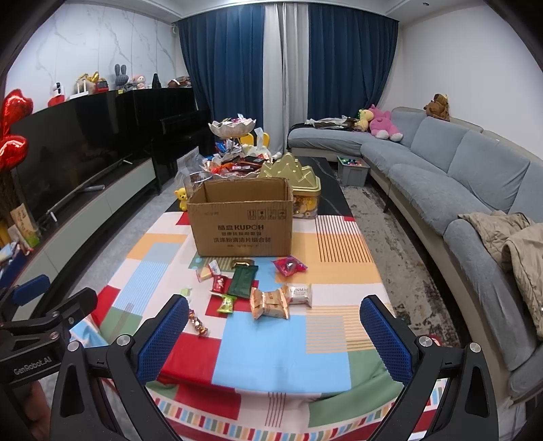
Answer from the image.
please estimate depth for the spot at (187, 249)
[a] 53.9 centimetres
[b] 100.7 centimetres
a
Which of the two, the spot at (270, 198) or the spot at (192, 398), is further from the camera?
[a] the spot at (270, 198)
[b] the spot at (192, 398)
a
Which would the camera see as farther away: the spot at (142, 147) or the spot at (214, 154)?
[a] the spot at (142, 147)
[b] the spot at (214, 154)
a
Of the spot at (138, 181) and the spot at (364, 144), which is a longer way from the camera?
[a] the spot at (364, 144)
[b] the spot at (138, 181)
a
How far is the spot at (138, 181) from the spot at (142, 147)?
[a] 91.7 centimetres
[b] 42.3 centimetres
b
From the spot at (192, 398), how far is the spot at (270, 198)?
[a] 91.8 centimetres
[b] 52.3 centimetres
[c] 17.0 centimetres
[d] 29.8 centimetres
b
How far is the spot at (187, 249) to the spot at (364, 144)?
[a] 115.7 centimetres
[b] 307.7 centimetres
[c] 501.9 centimetres
[d] 188.7 centimetres
d
